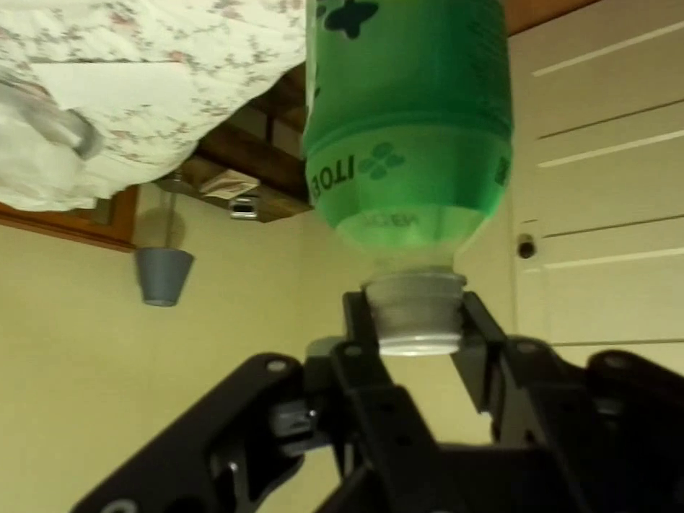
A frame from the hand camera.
Operator: Please report the distance between the lens and the green bottle at (408,141).
A) 12.9 in B) 5.5 in C) 8.4 in
Robot: B
Operator: Please report the distance between the lens and the surface at (342,198).
A) 11.8 in B) 5.9 in C) 23.8 in D) 2.9 in
Robot: B
Operator: Please report the distance between the lens and the surface at (586,167).
A) 70.9 in B) 122.1 in
Robot: A
Operator: Please report the distance between the lens and the surface at (113,68).
A) 138.4 in B) 38.9 in C) 261.2 in D) 73.4 in
Robot: B
Operator: Please report the distance between the lens and the surface at (156,50).
A) 9.8 in B) 15.3 in C) 36.8 in D) 23.7 in
Robot: C
